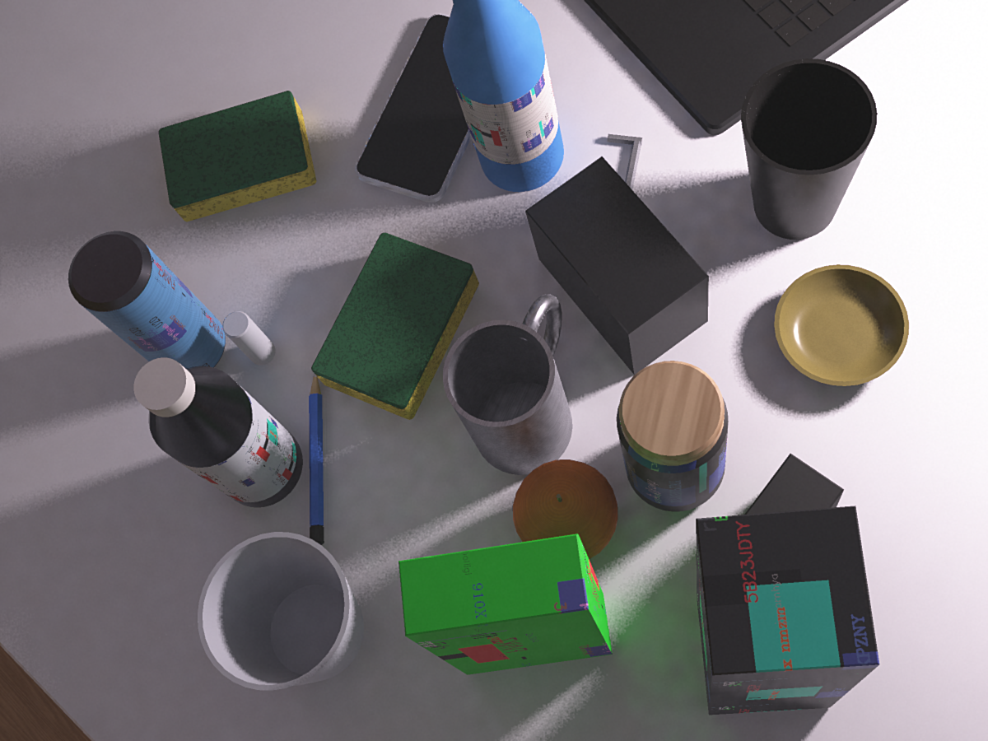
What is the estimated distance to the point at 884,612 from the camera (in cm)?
74.2

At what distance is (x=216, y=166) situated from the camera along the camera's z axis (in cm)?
88.6

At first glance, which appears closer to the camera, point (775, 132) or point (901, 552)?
point (901, 552)

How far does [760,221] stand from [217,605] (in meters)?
0.428

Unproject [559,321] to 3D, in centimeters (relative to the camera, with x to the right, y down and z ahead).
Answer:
(4.1, -3.1, 78.6)

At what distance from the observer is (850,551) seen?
54.3cm

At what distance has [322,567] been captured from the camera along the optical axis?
75.9 centimetres

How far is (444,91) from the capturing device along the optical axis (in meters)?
0.902

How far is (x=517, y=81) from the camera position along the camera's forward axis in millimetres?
750

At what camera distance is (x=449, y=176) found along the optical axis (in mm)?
879

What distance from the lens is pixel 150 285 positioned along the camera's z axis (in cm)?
74.9

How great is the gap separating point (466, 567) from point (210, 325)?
1.033ft

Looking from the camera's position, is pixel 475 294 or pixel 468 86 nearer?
pixel 468 86

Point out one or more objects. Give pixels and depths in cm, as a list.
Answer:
- box [506, 605]: 60.2 cm
- can [144, 301]: 75.2 cm

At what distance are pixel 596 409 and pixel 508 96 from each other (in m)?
0.207

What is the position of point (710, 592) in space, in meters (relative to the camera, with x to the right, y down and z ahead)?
(0.095, 0.097, 0.547)

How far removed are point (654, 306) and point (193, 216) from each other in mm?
356
